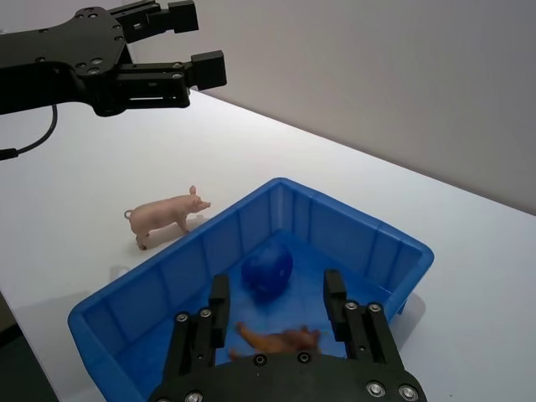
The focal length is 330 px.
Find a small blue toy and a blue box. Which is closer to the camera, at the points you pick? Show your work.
Small blue toy: at (266, 270), depth ≈ 30.9 cm
Blue box: at (121, 326), depth ≈ 27.1 cm
Compare the depths: 27.1 < 30.9
Closer to the camera: blue box
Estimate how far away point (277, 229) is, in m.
0.40
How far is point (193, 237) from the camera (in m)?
0.30
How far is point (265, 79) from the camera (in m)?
0.63
